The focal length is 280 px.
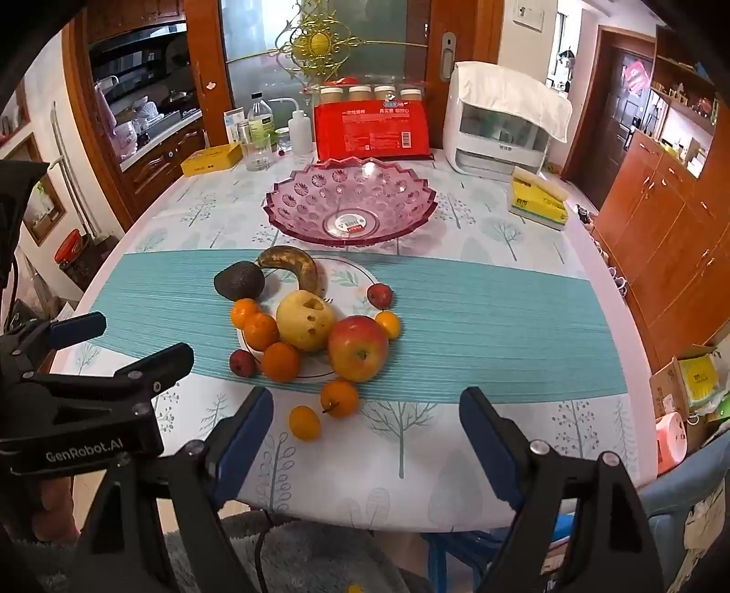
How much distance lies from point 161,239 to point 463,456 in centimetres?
66.4

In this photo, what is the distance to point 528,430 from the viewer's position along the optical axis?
0.867 feet

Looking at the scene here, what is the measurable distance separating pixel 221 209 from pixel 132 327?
0.313 metres

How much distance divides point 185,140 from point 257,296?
5.943 feet

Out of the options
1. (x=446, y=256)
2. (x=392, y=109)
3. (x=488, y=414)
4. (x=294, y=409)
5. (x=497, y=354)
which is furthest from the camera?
(x=392, y=109)

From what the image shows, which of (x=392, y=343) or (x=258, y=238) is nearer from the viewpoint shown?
(x=392, y=343)

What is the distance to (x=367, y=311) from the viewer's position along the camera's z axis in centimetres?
36.1

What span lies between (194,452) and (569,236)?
2.249 feet

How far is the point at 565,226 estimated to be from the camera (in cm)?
49.8

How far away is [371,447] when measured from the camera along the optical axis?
0.862 feet

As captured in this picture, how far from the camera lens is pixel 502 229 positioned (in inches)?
18.62

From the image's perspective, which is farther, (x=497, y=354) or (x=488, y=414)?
(x=497, y=354)

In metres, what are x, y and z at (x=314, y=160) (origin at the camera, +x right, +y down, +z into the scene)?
(-0.134, -0.396, 0.635)

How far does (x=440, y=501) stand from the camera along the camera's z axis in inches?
8.94

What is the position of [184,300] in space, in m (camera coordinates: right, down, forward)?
(-0.285, -0.021, 0.371)

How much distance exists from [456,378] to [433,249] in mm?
219

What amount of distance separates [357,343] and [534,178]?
521 millimetres

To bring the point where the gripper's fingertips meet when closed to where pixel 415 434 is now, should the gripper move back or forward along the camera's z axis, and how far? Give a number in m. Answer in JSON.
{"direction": "forward", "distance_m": 0.141}

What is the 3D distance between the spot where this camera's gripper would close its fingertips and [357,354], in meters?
0.141

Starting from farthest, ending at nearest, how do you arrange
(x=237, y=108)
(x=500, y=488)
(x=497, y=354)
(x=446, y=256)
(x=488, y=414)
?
1. (x=237, y=108)
2. (x=446, y=256)
3. (x=497, y=354)
4. (x=488, y=414)
5. (x=500, y=488)

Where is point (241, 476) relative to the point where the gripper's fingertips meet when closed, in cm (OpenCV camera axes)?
(-4.5, 2.1, -4.9)

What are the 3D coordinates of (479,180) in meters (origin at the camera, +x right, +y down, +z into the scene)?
(0.278, -0.327, 0.587)

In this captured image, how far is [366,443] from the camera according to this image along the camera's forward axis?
0.265 metres

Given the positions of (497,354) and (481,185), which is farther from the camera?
(481,185)

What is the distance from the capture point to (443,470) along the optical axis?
24.6 cm

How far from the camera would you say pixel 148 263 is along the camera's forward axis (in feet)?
1.396

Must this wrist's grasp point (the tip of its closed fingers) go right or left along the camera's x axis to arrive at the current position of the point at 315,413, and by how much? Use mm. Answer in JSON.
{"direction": "left", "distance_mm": 55}
